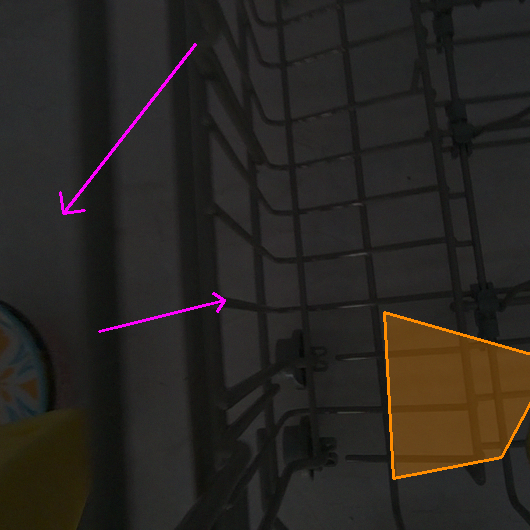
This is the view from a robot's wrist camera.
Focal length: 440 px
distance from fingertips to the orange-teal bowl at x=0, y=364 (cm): 27
